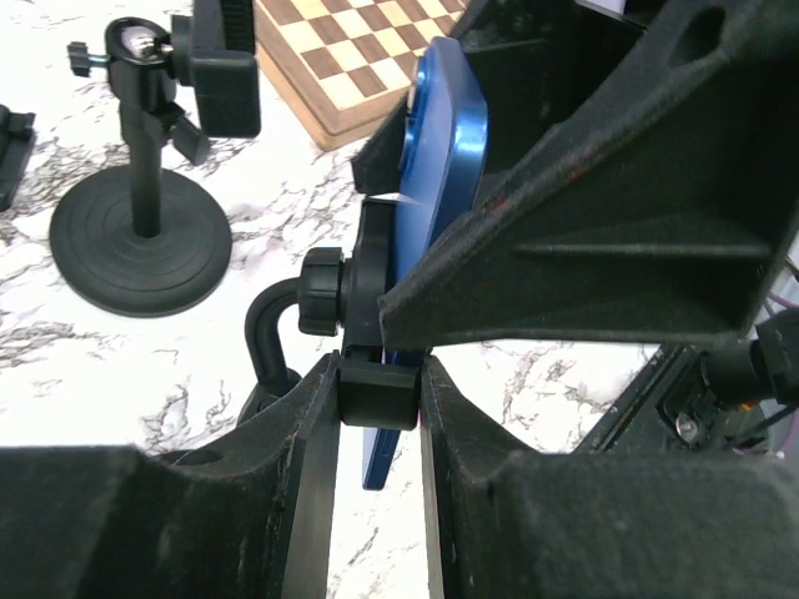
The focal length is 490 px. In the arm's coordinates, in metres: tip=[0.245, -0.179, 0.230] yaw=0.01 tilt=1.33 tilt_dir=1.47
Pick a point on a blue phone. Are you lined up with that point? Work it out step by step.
Blue phone: at (442, 161)
Spot straight below the gripper: (381, 367)
Error right in the image ≈ -0.016 m, ignoring height (the point only appears right of the landing spot because of the viewpoint)
Error up in the image ≈ 0.019 m
Image right, in the arm's axes = (cos(yaw), sin(yaw)) = (cos(0.01), sin(0.01)) = (1.000, 0.010)
Image up, in the arm's axes = (-sin(yaw), cos(yaw)) = (-0.010, 1.000)
Move = error right · image right + error up · image up = -0.016 · (1.000, 0.010) + 0.019 · (-0.010, 1.000) = (-0.016, 0.019) m
New position = tip + move = (0.245, -0.179) + (-0.016, 0.019) = (0.229, -0.160) m
Length of the move = √((-0.016)² + 0.019²) = 0.025 m
Lined up (within 0.02 m)? 0.025 ≥ 0.02, so no
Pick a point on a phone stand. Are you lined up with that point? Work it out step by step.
Phone stand: at (140, 237)
Spot straight below the gripper: (381, 367)
Error right in the image ≈ -0.099 m
Error up in the image ≈ 0.131 m
Image right, in the arm's axes = (cos(yaw), sin(yaw)) = (cos(0.01), sin(0.01)) = (1.000, 0.010)
Image up, in the arm's axes = (-sin(yaw), cos(yaw)) = (-0.010, 1.000)
Move = error right · image right + error up · image up = -0.099 · (1.000, 0.010) + 0.131 · (-0.010, 1.000) = (-0.100, 0.130) m
New position = tip + move = (0.245, -0.179) + (-0.100, 0.130) = (0.145, -0.049) m
Length of the move = √((-0.100)² + 0.130²) = 0.164 m
Lined up (within 0.02 m)? 0.164 ≥ 0.02, so no
